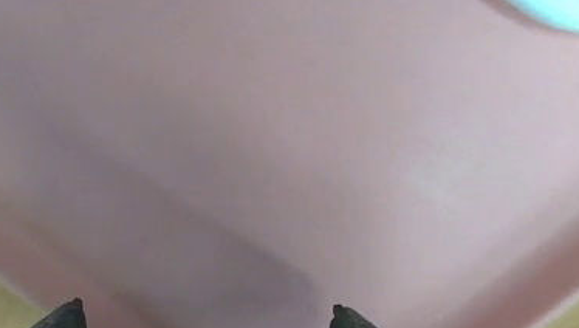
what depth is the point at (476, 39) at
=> 14.2 cm.
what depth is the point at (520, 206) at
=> 15.5 cm.
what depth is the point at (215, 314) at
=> 16.2 cm.
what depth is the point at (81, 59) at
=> 14.0 cm.
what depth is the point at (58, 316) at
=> 12.5 cm.
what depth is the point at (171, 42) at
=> 14.0 cm.
